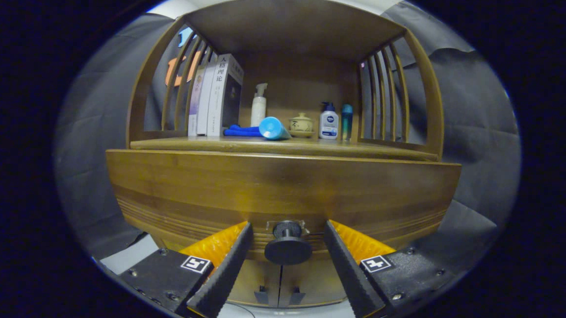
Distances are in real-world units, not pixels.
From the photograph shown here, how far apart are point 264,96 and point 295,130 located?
0.177 metres

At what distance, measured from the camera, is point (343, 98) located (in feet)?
1.583

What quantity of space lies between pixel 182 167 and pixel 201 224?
0.252 feet

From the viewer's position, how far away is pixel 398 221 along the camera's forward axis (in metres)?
0.151

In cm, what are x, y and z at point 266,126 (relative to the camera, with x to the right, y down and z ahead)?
(-2.2, -4.9, 20.1)

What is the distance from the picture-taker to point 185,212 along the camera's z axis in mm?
146

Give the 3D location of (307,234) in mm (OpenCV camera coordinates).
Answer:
(25, 92, 148)

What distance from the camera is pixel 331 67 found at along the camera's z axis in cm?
45.8

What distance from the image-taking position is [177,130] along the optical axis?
0.316 m

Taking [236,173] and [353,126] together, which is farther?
[353,126]

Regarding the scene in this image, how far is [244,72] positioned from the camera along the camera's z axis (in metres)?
0.460

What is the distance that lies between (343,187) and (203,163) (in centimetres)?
13.5

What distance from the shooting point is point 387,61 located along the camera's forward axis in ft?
0.899

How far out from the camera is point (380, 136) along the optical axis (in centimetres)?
37.3

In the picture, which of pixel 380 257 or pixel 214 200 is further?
pixel 214 200

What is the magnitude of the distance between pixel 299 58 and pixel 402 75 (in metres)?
0.361

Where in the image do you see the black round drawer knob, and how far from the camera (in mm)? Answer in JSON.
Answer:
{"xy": [289, 245], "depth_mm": 109}

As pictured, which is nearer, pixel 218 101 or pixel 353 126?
pixel 218 101
